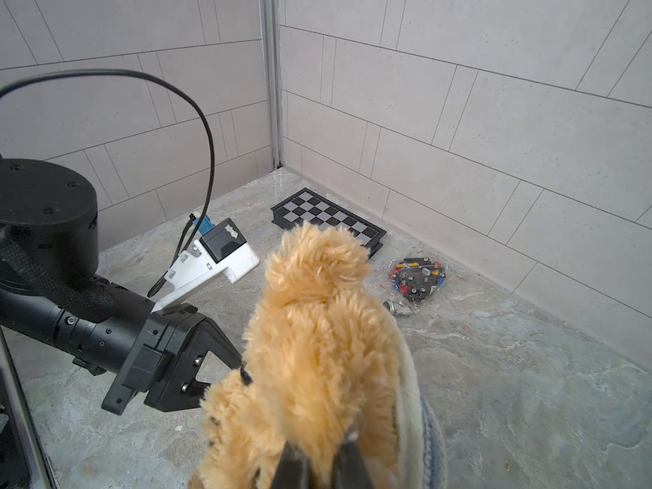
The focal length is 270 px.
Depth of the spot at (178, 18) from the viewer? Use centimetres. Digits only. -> 58.3
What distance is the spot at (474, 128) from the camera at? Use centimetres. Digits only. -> 52.7
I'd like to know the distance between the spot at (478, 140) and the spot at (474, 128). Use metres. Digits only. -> 0.020
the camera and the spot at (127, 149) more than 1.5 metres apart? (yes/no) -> No
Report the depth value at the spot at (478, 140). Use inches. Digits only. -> 20.9
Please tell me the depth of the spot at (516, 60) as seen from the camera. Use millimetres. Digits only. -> 455
